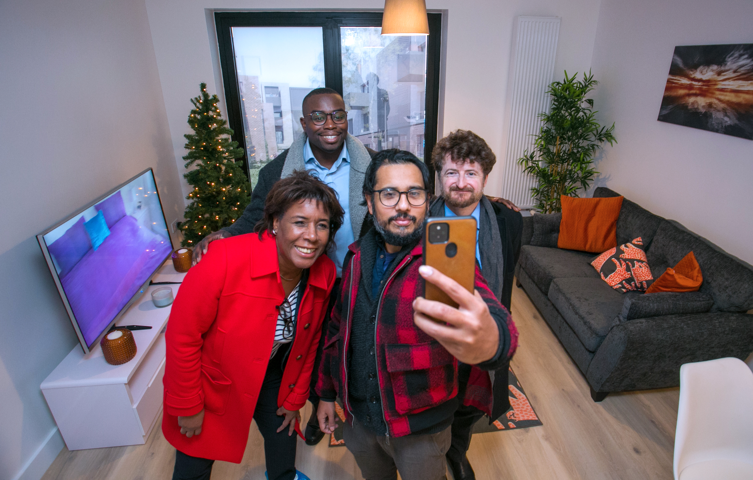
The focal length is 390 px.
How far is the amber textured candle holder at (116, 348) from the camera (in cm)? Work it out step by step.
Edges: (112, 331), (123, 363)
Physical size: about 17.0 cm
Size in the image = sqrt((123 - 112)^2 + (363 - 331)^2) = 34 px
Depth = focal length * physical size / size in the image = 390 * 17.0 / 34 = 195.0 cm
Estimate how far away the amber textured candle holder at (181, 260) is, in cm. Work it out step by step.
Edges: (182, 247), (182, 272)
Physical size: about 18.0 cm
Size in the image = 272 - 247 = 25 px
Depth = focal length * physical size / size in the image = 390 * 18.0 / 25 = 280.8 cm
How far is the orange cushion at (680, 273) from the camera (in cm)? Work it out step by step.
Edges: (645, 293), (695, 257)
Physical size: about 36.0 cm
Size in the image = sqrt((695 - 645)^2 + (293 - 257)^2) = 62 px
Depth = focal length * physical size / size in the image = 390 * 36.0 / 62 = 226.5 cm
